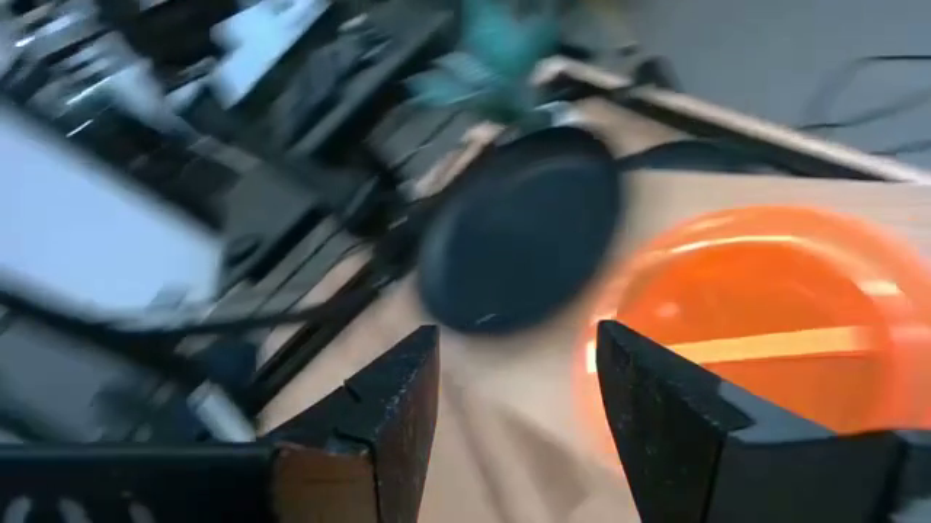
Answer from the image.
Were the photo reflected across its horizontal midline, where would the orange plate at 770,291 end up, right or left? Right
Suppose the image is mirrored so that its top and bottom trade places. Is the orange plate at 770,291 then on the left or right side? Right
